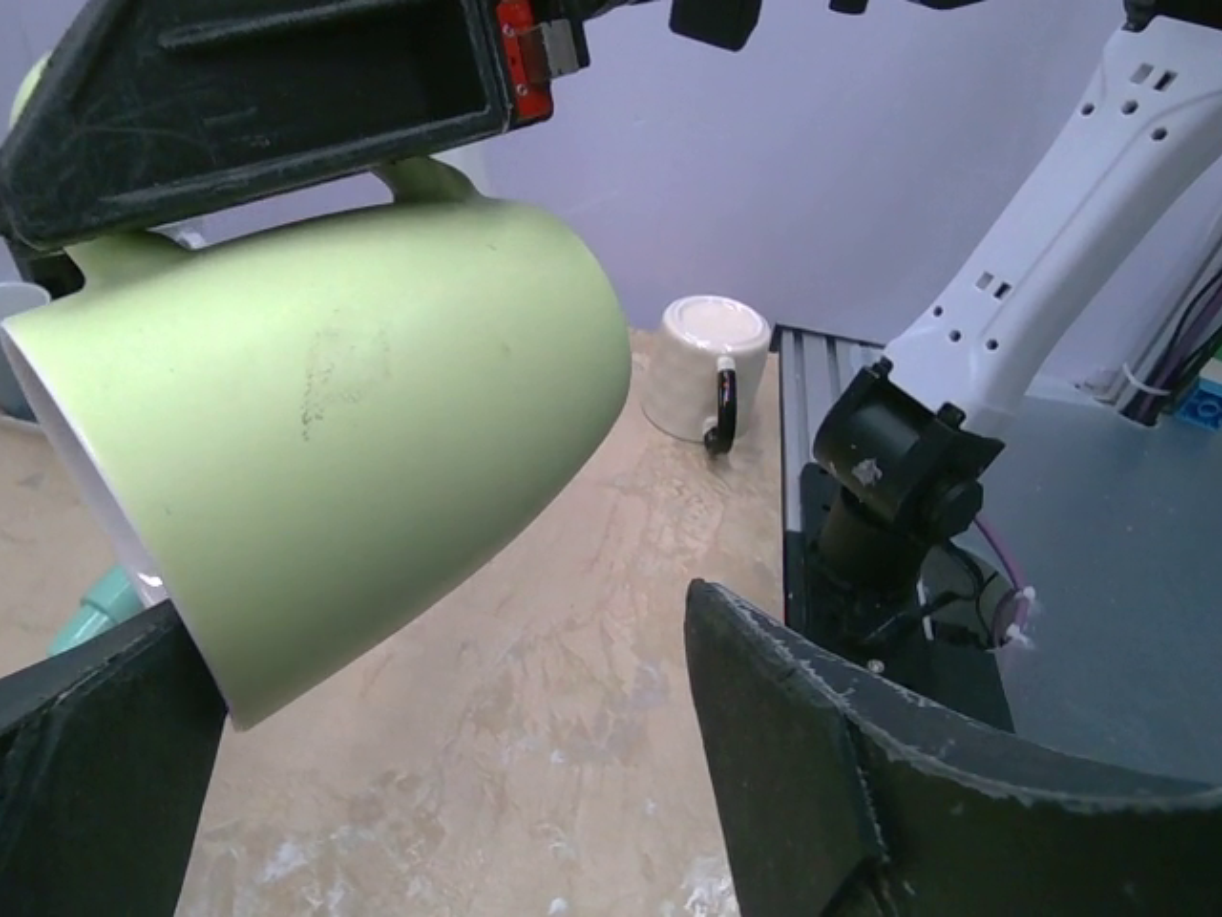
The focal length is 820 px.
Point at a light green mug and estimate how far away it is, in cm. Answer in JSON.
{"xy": [327, 392], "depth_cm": 12.5}
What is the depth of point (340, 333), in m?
0.129
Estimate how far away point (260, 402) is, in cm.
12.0
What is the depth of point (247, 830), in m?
0.402
